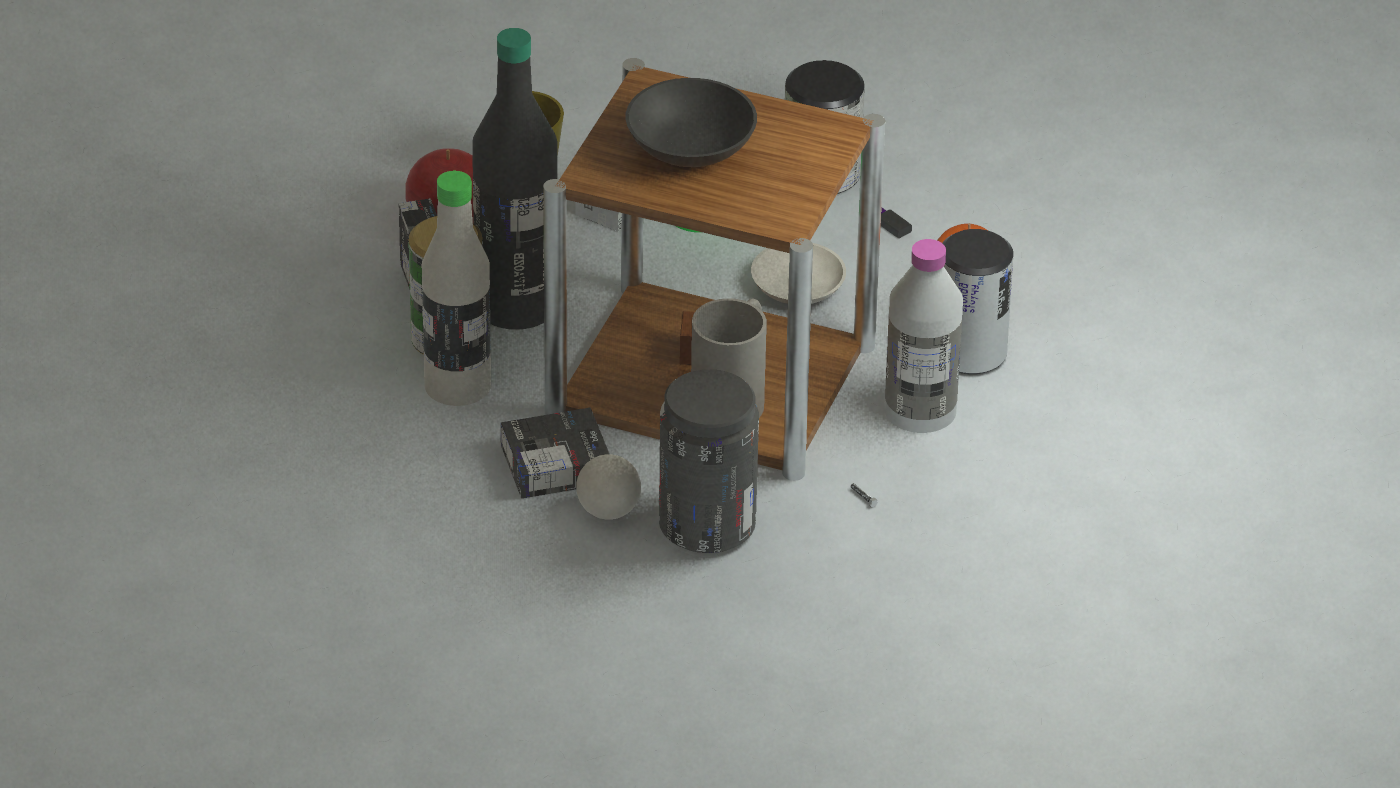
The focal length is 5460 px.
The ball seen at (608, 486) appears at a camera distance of 4.74 m.
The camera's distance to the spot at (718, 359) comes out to 4.81 m.
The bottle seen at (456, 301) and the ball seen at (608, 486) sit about 0.22 m from each other.
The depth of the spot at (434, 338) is 4.85 m.
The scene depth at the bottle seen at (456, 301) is 4.82 m.
